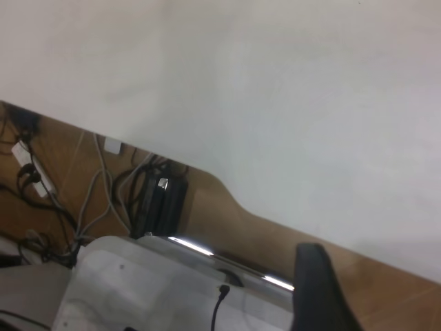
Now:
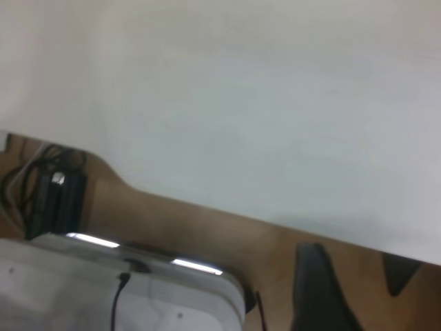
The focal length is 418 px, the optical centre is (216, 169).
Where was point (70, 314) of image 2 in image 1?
[169, 315]
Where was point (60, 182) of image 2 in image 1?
[165, 187]
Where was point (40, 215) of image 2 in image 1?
[145, 216]
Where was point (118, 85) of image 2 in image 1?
[241, 114]
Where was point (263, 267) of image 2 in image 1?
[356, 296]
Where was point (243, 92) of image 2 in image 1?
[364, 128]
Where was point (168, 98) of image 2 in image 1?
[287, 129]
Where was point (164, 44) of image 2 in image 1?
[287, 78]
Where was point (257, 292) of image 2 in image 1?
hidden
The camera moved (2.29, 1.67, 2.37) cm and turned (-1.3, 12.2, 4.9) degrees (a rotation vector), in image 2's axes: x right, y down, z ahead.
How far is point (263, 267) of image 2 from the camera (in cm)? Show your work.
Match in image 1: (356, 296)
Lens distortion: small
Without the rotation = (356, 296) rotated by (1.3, -12.2, -4.9) degrees = (271, 272)
Shift in x = 271 - 263 = 8 px, too small to triangulate
Depth by eye ~ 132.7 cm
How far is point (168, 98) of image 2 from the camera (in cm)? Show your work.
Match in image 1: (287, 129)
Lens distortion: small
Without the rotation = (287, 129) rotated by (1.3, -12.2, -4.9) degrees = (193, 118)
Shift in x = 193 - 168 = 25 px
Pixels from centre = 193 - 216 = -23 px
Depth = (focal length * move right - pixels from centre * move ahead) / shift = (418 * 2.29 - (-23) * 2.37) / 25 = (957.22 - (-54.51)) / 25 = 1011.73 / 25 = 40.5 cm
